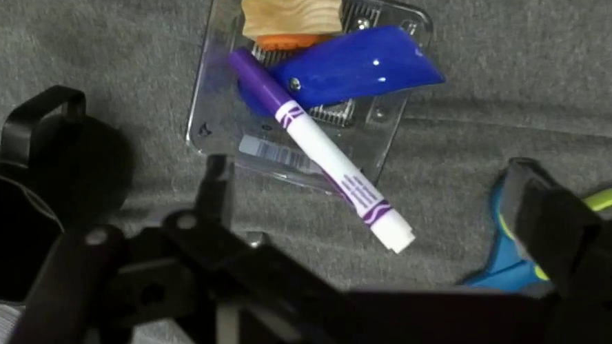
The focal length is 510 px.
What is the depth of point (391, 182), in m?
0.340
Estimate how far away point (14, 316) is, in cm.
42.5
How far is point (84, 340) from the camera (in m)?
0.081
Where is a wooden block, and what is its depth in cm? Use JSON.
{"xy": [293, 14], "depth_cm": 25.6}
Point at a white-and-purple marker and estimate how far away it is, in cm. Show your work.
Pixel: (320, 146)
Endpoints: (231, 53), (407, 246)
Span in the image = sqrt((407 - 231)**2 + (246 - 53)**2) = 261 px
Physical span ~ 13.7 cm
Depth = focal length * physical span / span in the image = 510 * 13.7 / 261 = 26.8 cm
